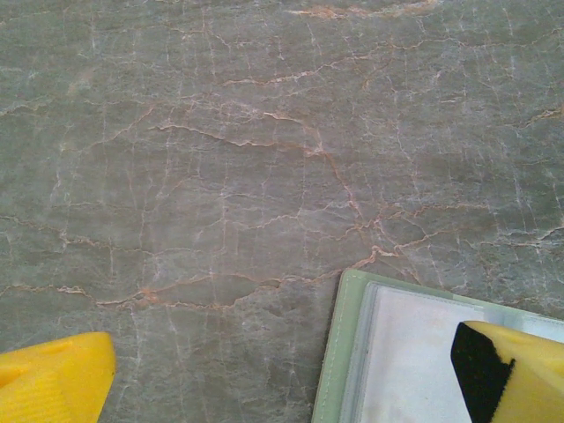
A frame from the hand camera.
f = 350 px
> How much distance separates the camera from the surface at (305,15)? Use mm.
About 230 mm.
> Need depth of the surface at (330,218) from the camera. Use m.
About 0.193 m.
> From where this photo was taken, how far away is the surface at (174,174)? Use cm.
About 20.2 cm.
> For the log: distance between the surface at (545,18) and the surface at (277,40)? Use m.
About 0.176 m.
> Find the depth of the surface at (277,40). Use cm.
About 22.5 cm.
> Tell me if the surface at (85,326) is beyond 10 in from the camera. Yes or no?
No.
